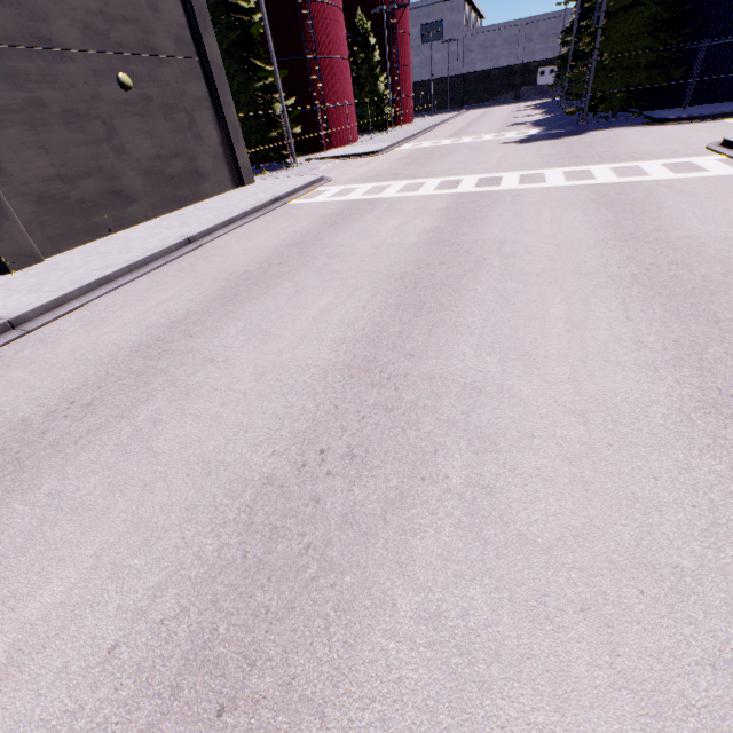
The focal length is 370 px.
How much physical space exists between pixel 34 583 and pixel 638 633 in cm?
430

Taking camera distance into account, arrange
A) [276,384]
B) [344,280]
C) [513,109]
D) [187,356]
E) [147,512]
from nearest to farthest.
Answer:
1. [147,512]
2. [276,384]
3. [187,356]
4. [344,280]
5. [513,109]

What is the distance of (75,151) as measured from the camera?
11.3m

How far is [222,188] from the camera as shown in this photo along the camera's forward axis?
1711 centimetres

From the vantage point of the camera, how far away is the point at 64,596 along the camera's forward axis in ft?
9.14

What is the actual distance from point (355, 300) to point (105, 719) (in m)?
5.50

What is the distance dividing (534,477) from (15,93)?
15277 mm

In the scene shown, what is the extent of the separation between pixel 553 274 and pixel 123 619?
6.98 m

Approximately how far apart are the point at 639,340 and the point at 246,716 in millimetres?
5176

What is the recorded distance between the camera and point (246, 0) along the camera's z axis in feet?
69.1

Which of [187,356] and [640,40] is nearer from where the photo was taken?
[187,356]

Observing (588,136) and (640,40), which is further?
(640,40)

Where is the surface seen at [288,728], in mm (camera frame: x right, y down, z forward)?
(-432, 1997, 2020)

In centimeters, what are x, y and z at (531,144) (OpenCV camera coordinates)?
(861, -1153, 1906)

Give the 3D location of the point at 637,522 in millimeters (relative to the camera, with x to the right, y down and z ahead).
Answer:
(1983, 1145, 2684)

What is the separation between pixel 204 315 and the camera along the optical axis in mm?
6715

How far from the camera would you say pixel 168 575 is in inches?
111

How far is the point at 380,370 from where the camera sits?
4625 mm

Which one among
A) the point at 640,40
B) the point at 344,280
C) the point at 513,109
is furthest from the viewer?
the point at 513,109

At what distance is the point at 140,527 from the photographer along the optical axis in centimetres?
320

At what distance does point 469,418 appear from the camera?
3754 mm

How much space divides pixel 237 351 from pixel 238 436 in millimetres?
1898

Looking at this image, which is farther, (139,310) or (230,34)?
(230,34)
